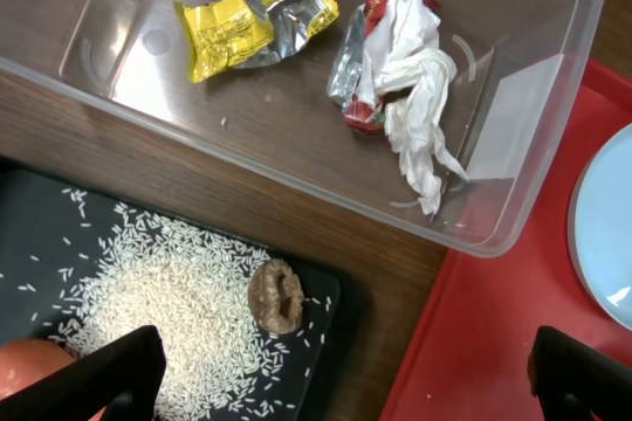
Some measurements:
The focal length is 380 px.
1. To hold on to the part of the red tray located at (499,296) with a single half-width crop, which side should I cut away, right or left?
left
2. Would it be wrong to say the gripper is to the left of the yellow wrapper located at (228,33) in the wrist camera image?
yes
